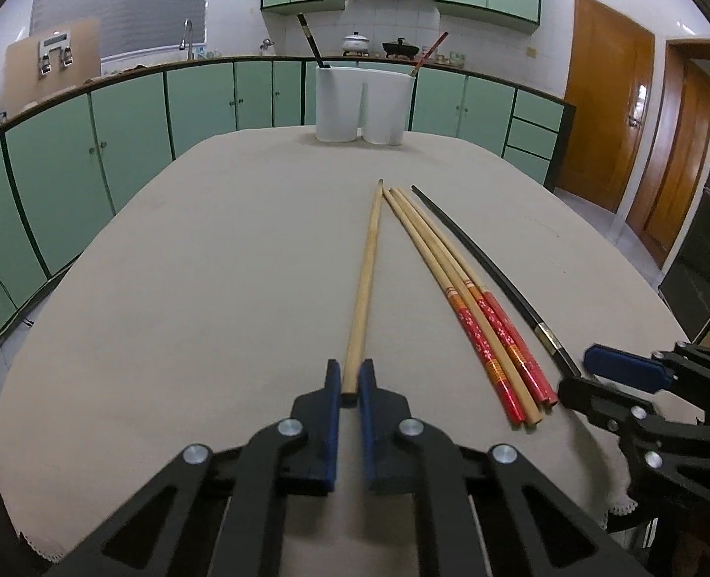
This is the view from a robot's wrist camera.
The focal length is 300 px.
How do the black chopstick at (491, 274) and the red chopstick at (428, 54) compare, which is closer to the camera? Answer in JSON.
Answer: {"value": "black chopstick"}
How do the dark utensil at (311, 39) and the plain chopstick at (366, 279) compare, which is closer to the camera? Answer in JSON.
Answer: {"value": "plain chopstick"}
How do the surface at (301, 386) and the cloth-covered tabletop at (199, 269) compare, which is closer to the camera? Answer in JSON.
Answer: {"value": "surface at (301, 386)"}
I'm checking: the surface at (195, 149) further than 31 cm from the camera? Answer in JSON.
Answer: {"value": true}
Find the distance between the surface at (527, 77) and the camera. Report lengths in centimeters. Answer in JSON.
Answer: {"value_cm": 181.3}
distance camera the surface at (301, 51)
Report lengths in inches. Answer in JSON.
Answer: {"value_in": 91.5}
